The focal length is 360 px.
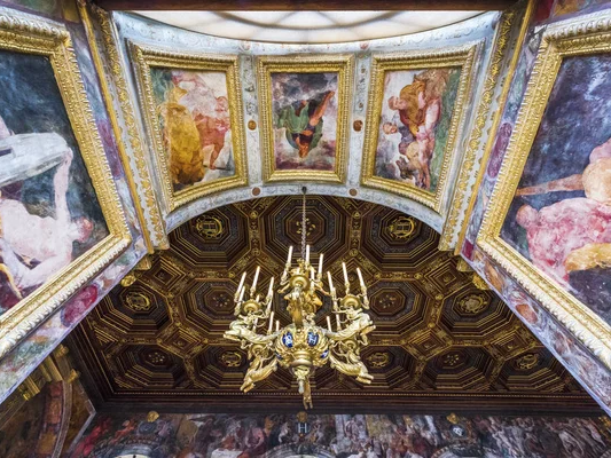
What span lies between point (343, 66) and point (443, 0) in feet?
5.92

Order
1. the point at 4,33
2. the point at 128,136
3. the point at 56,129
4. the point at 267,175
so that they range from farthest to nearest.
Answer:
1. the point at 267,175
2. the point at 128,136
3. the point at 56,129
4. the point at 4,33

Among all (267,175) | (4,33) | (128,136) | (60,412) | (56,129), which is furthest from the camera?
(60,412)

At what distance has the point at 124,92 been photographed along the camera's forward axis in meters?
4.67

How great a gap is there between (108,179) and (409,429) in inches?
350

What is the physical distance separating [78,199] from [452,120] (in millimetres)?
5149

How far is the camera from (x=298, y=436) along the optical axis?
8.74 m

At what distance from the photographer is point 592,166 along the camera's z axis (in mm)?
3388

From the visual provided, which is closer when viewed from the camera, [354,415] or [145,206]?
[145,206]

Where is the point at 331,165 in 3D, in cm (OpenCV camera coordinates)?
(49, -118, 662)

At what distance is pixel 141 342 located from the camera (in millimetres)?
9183

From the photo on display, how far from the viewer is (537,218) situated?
164 inches

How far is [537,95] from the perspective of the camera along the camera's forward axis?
3858 mm

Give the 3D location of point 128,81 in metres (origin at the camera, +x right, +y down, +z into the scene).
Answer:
(-2.34, -1.96, 4.72)

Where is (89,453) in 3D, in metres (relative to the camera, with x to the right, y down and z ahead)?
(-5.05, 5.27, 8.32)

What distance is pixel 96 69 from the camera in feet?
14.0

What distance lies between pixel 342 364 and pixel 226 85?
4.45 m

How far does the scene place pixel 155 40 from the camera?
16.0ft

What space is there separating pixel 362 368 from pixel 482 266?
2314 mm

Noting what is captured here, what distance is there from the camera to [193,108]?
219 inches

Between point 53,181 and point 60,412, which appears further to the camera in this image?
point 60,412

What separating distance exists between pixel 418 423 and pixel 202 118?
894cm

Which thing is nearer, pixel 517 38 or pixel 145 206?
pixel 517 38
